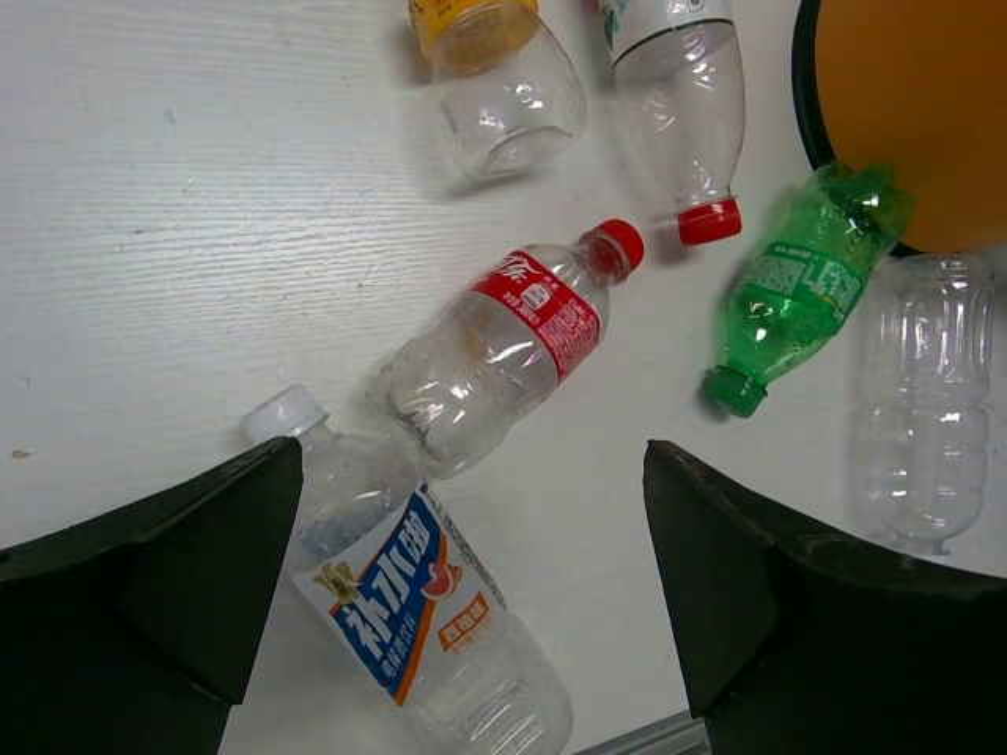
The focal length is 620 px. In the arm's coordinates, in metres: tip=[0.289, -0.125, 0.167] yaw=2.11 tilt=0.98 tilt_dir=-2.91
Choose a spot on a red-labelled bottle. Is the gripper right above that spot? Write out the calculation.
Red-labelled bottle: at (504, 337)
Spot straight below the gripper: (365, 432)
Gap right in the picture: about 0.058 m
Gap up in the picture: about 0.040 m
Picture right, in the arm's axes = (cos(yaw), sin(yaw)) = (cos(2.11), sin(2.11)) = (-0.513, 0.858)
Picture up, in the arm's axes = (-sin(yaw), cos(yaw)) = (-0.858, -0.513)
Move = gap right * picture right + gap up * picture up = 0.058 * (-0.513, 0.858) + 0.040 * (-0.858, -0.513) = (-0.064, 0.029) m
Goal = tip + move = (0.289, -0.125) + (-0.064, 0.029) = (0.225, -0.096) m
Length of the move = sqrt((-0.064)^2 + 0.029^2) = 0.070 m
Lined up (within 0.02 m)? 0.070 >= 0.02, so no
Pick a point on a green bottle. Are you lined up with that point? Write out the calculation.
Green bottle: at (795, 283)
Spot straight below the gripper: (365, 432)
Gap right in the picture: about 0.232 m
Gap up in the picture: about 0.077 m
Picture right, in the arm's axes = (cos(yaw), sin(yaw)) = (cos(2.11), sin(2.11)) = (-0.513, 0.858)
Picture up, in the arm's axes = (-sin(yaw), cos(yaw)) = (-0.858, -0.513)
Move = gap right * picture right + gap up * picture up = 0.232 * (-0.513, 0.858) + 0.077 * (-0.858, -0.513) = (-0.185, 0.160) m
Goal = tip + move = (0.289, -0.125) + (-0.185, 0.160) = (0.104, 0.035) m
Length of the move = sqrt((-0.185)^2 + 0.160^2) = 0.245 m
Lined up (within 0.02 m)? 0.245 >= 0.02, so no
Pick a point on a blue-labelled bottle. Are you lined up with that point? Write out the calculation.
Blue-labelled bottle: at (417, 615)
Spot straight below the gripper: (365, 432)
Gap right in the picture: about 0.016 m
Gap up in the picture: about -0.071 m
Picture right, in the arm's axes = (cos(yaw), sin(yaw)) = (cos(2.11), sin(2.11)) = (-0.513, 0.858)
Picture up, in the arm's axes = (-sin(yaw), cos(yaw)) = (-0.858, -0.513)
Move = gap right * picture right + gap up * picture up = 0.016 * (-0.513, 0.858) + (-0.071) * (-0.858, -0.513) = (0.053, 0.050) m
Goal = tip + move = (0.289, -0.125) + (0.053, 0.050) = (0.342, -0.075) m
Length of the move = sqrt(0.053^2 + 0.050^2) = 0.073 m
Lined up (within 0.02 m)? 0.073 >= 0.02, so no
